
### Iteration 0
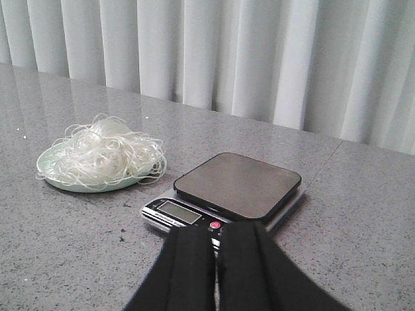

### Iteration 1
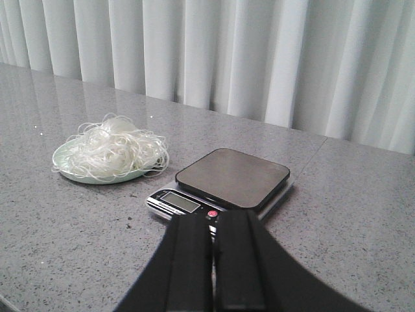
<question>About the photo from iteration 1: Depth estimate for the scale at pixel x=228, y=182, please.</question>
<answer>around 467 mm</answer>
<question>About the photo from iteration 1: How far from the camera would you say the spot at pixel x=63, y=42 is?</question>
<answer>around 1100 mm</answer>
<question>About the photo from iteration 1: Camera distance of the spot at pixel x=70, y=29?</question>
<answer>around 1077 mm</answer>
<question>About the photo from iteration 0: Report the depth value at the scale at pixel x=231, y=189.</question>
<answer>around 468 mm</answer>
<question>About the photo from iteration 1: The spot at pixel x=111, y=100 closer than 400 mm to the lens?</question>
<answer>no</answer>
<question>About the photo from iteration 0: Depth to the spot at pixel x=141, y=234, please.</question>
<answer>around 435 mm</answer>
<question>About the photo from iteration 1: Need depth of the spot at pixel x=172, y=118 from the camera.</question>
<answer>around 804 mm</answer>
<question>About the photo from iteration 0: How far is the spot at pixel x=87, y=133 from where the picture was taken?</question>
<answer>around 537 mm</answer>
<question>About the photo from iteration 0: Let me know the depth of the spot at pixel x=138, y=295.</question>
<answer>around 75 mm</answer>
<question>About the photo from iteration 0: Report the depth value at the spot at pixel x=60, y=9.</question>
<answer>around 1057 mm</answer>
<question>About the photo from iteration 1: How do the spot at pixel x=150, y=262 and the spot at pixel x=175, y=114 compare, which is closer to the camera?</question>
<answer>the spot at pixel x=150, y=262</answer>
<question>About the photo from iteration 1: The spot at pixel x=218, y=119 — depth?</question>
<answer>around 815 mm</answer>
